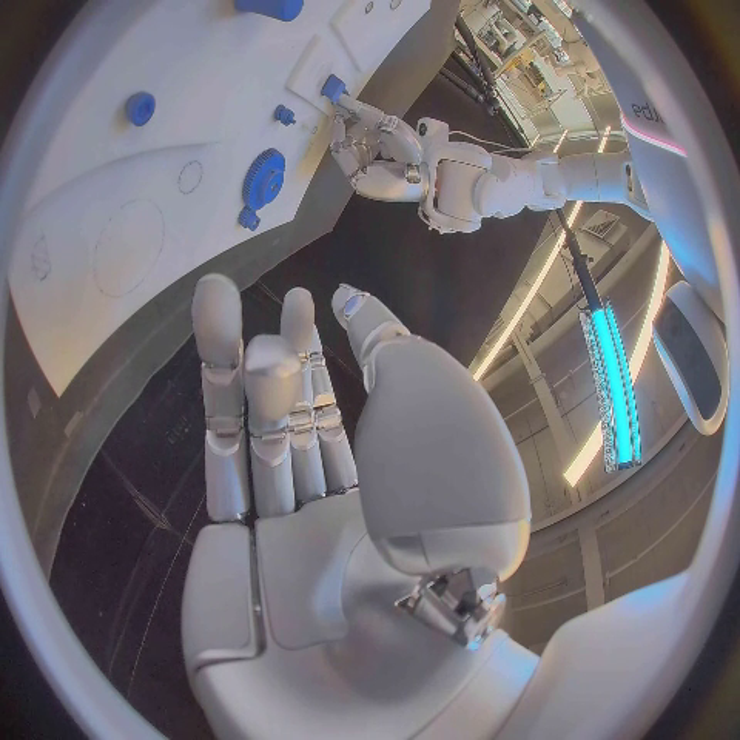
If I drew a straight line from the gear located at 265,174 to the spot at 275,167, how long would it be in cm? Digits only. 1.4
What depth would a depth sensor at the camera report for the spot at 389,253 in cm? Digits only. 104.6
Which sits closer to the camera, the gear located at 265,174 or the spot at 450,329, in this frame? gear located at 265,174
